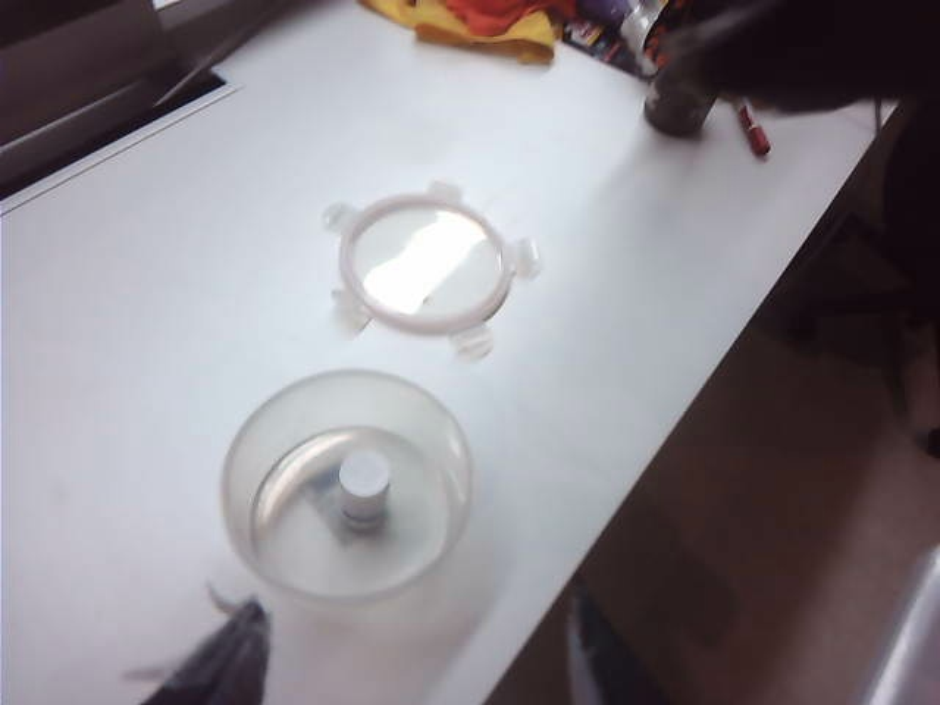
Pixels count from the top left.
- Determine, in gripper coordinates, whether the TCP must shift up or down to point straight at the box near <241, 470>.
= down
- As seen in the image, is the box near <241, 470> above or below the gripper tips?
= above
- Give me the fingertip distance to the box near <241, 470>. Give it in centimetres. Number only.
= 42.0
